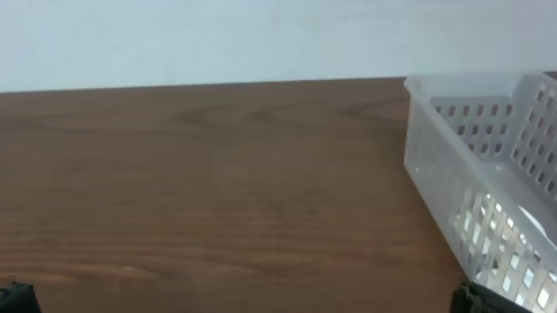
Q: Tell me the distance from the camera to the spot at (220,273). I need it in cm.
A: About 31.8 cm.
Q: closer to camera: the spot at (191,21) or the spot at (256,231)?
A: The spot at (256,231).
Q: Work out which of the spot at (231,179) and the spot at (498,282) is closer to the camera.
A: The spot at (498,282).
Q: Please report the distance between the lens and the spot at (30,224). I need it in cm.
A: About 35.2 cm.
